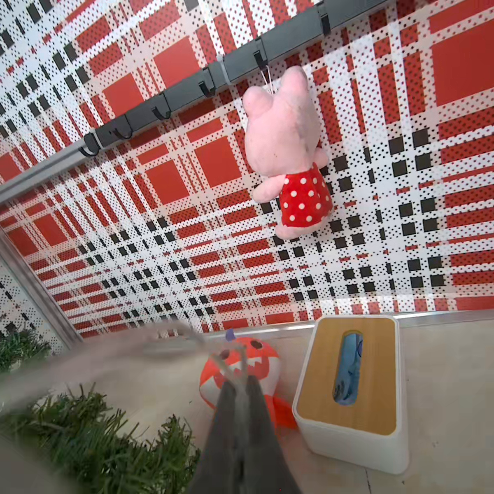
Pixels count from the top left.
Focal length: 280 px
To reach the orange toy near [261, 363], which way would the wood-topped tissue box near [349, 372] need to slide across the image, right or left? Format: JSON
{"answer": "left"}
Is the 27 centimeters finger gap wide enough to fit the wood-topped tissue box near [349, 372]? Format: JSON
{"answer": true}
